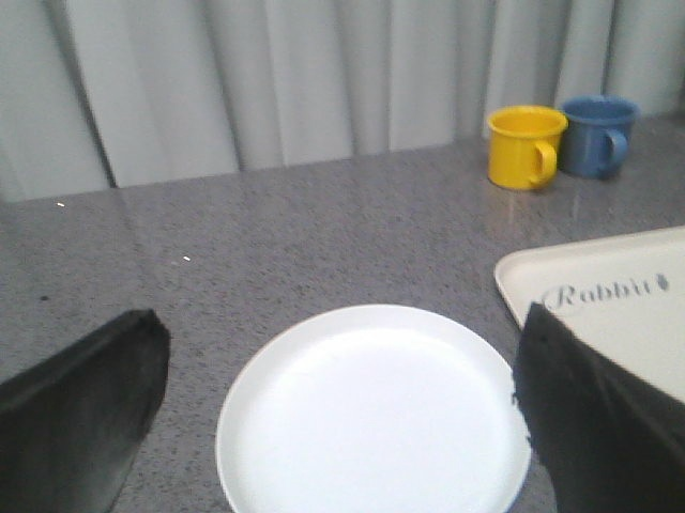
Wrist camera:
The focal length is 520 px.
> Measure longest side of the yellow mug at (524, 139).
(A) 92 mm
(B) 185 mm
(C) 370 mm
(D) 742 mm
(A) 92 mm
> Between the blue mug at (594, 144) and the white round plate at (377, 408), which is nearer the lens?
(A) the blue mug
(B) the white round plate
(B) the white round plate
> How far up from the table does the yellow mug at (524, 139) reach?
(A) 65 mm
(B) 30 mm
(A) 65 mm
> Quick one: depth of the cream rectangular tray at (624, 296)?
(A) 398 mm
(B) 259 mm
(A) 398 mm
